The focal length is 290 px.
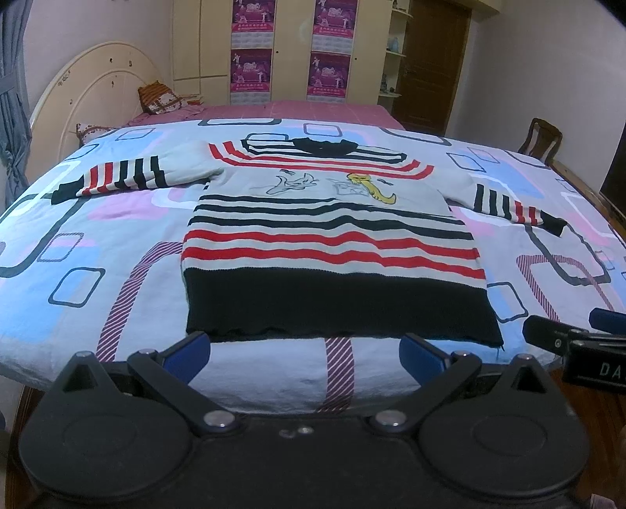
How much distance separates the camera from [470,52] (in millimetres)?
2473

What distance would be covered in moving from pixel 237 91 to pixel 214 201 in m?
2.69

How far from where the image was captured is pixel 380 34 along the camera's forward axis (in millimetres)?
2128

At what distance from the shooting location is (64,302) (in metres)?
0.26

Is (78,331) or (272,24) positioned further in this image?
(272,24)

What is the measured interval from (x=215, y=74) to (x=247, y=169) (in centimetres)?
259.6

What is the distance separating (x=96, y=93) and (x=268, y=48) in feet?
5.85

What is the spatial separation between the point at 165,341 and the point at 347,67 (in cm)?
303.3

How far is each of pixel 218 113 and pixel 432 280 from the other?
2097 millimetres

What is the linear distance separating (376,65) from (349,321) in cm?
306.5

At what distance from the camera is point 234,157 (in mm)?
566

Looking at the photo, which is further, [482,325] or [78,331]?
[482,325]

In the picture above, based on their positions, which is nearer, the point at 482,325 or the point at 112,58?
the point at 482,325

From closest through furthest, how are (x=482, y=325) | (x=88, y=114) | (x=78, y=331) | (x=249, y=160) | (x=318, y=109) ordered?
(x=78, y=331) < (x=482, y=325) < (x=249, y=160) < (x=88, y=114) < (x=318, y=109)

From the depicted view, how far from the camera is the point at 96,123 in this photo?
3.724ft

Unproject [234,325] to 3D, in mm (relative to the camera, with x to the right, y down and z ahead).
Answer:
(-73, 54, 270)

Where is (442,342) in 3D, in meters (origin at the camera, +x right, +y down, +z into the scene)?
(0.142, 0.078, 0.282)

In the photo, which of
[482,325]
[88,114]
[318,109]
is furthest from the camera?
[318,109]

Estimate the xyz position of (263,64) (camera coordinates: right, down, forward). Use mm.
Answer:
(-451, -2000, 2284)

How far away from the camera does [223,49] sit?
211.1 centimetres

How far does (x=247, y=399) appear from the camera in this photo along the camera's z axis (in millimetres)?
238

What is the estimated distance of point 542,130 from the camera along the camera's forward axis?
1.78 metres

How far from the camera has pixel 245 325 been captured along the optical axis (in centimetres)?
27.1
